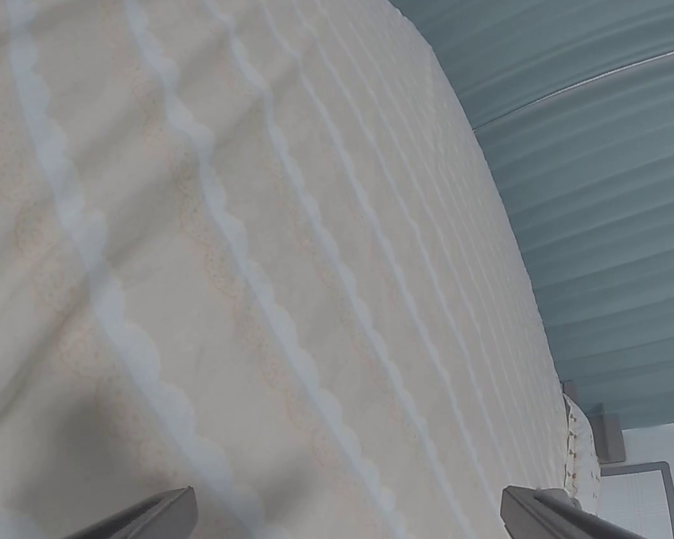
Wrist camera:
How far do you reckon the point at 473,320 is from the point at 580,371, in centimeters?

About 146.0 centimeters apart.

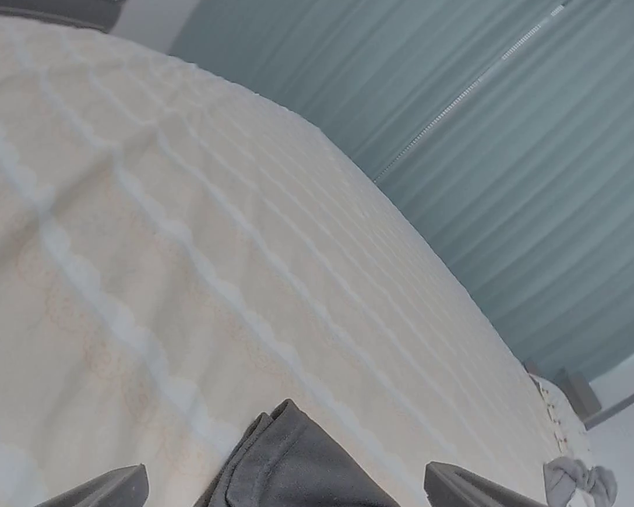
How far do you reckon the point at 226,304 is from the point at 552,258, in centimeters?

About 172.4 centimeters apart.

